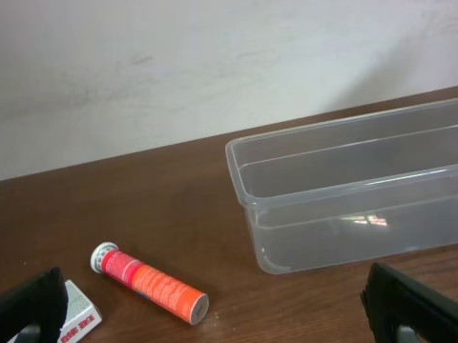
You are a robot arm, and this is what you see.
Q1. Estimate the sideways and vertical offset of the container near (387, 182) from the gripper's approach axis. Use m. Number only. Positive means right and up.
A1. (+0.135, -0.044)

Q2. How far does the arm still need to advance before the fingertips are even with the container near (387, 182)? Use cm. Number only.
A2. 14.8

